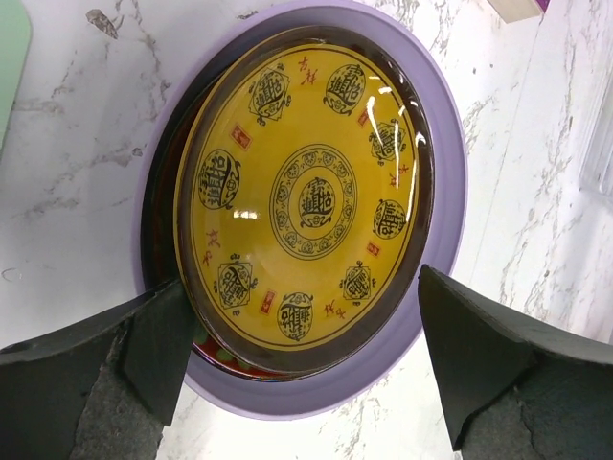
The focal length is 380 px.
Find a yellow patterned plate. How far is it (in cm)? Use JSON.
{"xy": [303, 196], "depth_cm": 16.9}
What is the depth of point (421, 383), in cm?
30.5
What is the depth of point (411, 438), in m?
0.31
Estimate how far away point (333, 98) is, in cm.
16.6
